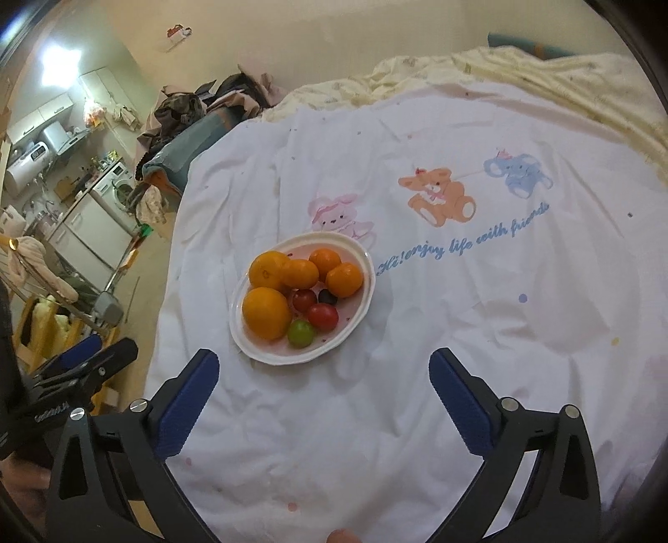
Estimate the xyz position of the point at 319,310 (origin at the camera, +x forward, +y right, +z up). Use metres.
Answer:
(0.285, -0.005, -0.036)

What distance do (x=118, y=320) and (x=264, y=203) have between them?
1.746m

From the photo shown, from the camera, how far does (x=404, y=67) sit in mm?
776

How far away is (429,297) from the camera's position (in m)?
0.257

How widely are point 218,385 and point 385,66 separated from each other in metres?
1.211

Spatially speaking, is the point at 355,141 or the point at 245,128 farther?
the point at 245,128

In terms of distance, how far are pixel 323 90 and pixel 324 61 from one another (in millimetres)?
634

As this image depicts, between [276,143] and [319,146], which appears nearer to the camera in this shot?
[319,146]

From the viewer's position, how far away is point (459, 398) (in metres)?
0.077

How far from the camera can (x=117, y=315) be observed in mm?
1433

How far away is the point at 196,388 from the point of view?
8.6 centimetres

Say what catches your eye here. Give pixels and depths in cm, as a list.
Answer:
- white sheet (417,334): 23.9 cm
- plate (363,301): 27.9 cm

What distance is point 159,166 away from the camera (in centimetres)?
46.6

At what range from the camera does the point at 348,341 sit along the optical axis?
274 millimetres

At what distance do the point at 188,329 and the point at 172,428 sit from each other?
0.309 meters

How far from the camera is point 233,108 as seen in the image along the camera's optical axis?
0.812 meters

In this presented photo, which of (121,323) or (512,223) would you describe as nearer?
(512,223)

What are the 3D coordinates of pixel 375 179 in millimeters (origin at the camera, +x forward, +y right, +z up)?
(418, 88, 170)
